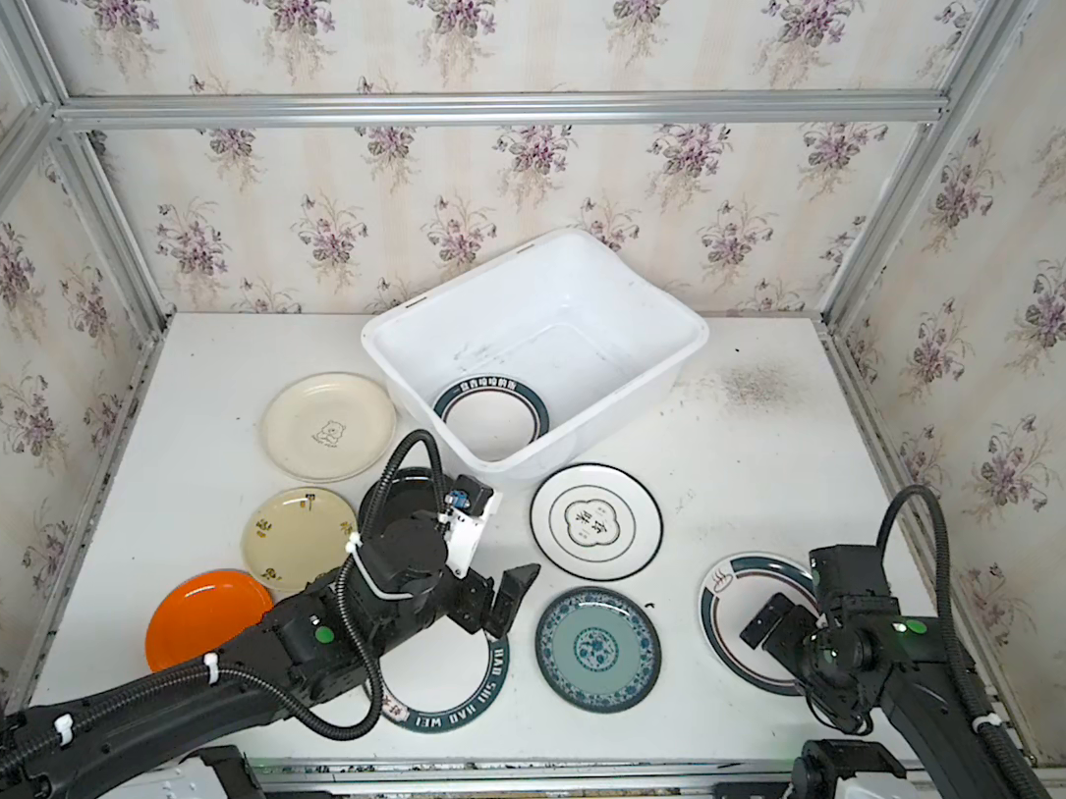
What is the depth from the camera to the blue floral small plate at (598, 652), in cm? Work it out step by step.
Edges: (554, 696), (642, 608)
Real size ≈ 15.3 cm
Size in the image = √((642 − 554)² + (696 − 608)²) = 124 px
Focal length ≈ 720 px
Depth = focal length × real size / size in the image = 720 × 15.3 / 124 = 88.8 cm
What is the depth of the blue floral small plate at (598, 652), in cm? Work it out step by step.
Edges: (554, 607), (643, 696)
Real size ≈ 14.2 cm
Size in the image = √((643 − 554)² + (696 − 607)²) = 126 px
Depth = focal length × real size / size in the image = 720 × 14.2 / 126 = 81.1 cm
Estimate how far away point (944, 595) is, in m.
0.59
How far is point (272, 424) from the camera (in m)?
1.08
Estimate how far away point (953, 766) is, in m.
0.50
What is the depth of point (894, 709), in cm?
56.1
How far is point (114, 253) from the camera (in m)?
1.13
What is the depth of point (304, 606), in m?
0.59
